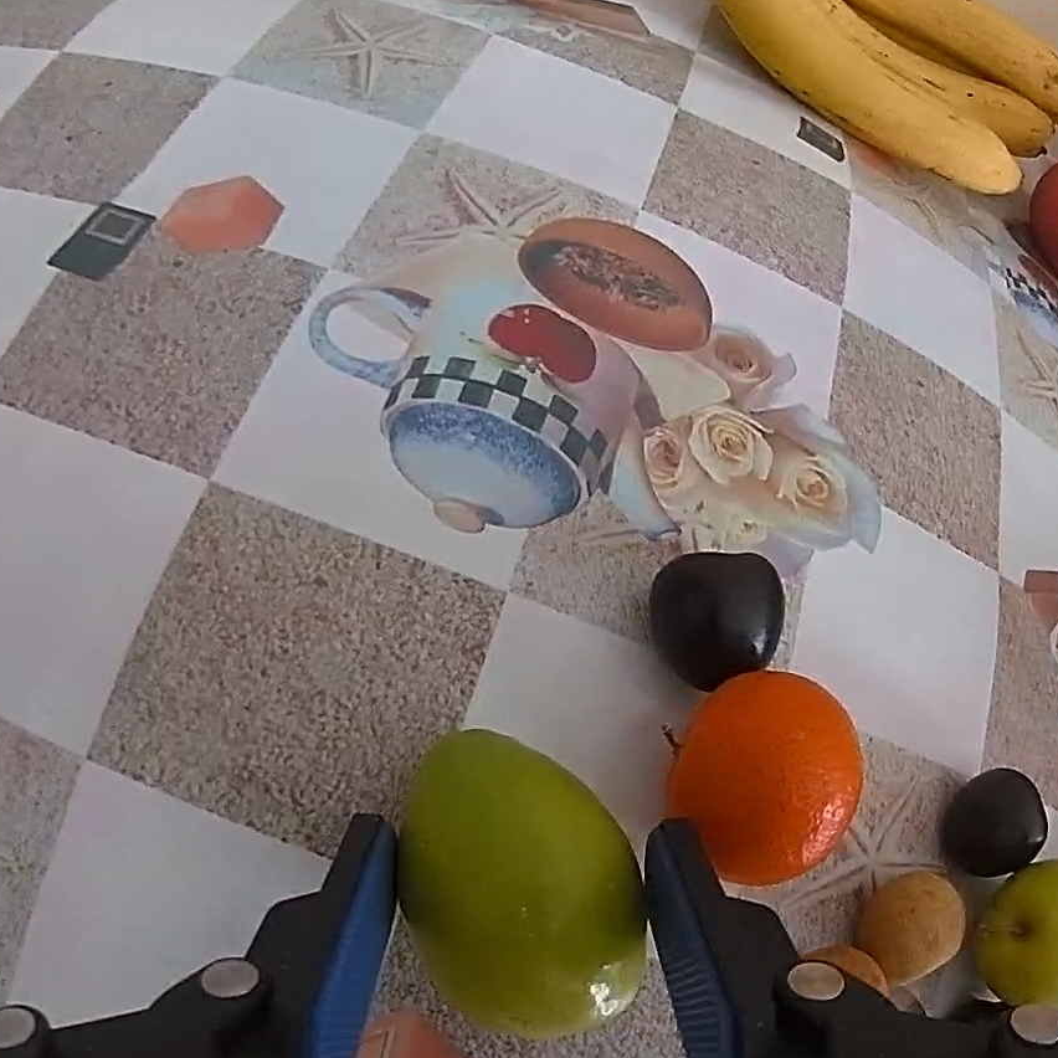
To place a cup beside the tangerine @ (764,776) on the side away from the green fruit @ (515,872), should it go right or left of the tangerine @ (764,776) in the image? right
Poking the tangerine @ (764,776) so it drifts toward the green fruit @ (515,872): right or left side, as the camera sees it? right
